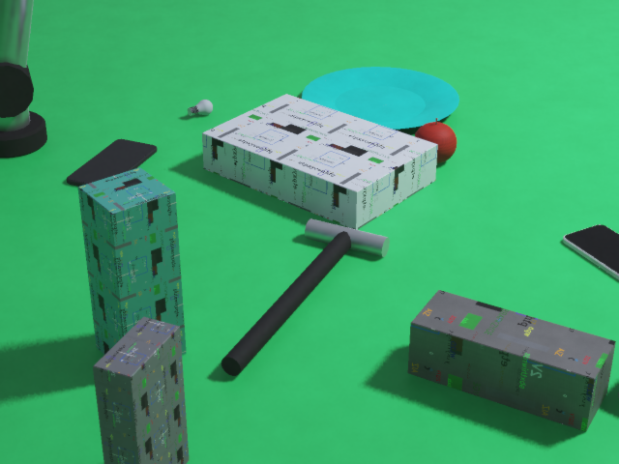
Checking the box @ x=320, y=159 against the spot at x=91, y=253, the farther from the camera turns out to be the box @ x=320, y=159.
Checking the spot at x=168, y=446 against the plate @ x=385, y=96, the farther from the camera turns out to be the plate @ x=385, y=96.
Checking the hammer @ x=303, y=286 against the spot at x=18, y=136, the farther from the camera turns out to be the spot at x=18, y=136.
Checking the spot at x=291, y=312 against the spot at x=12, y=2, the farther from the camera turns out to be the spot at x=12, y=2.
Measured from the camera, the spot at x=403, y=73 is 1.96 metres away.
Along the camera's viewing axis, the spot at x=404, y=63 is 2.04 metres out.
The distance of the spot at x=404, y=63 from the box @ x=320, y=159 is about 0.54 metres.
